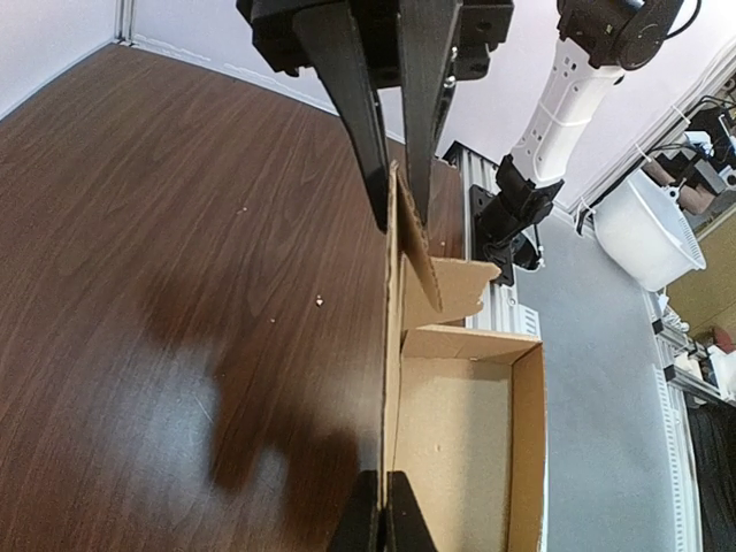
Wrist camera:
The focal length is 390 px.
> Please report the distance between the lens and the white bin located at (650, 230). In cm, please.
62.2 cm
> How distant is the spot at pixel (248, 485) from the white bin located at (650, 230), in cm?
77.3 cm
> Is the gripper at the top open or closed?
The top gripper is slightly open, with its fingers around a cardboard flap.
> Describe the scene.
Black gripper fingers hold the flap of an open cardboard box beside a dark wood-grain surface. A white and black robot arm stands behind it, with a white tub and assorted items off to the right.
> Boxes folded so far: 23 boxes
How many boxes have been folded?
23 boxes
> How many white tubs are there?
One
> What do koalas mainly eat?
Eucalyptus leaves
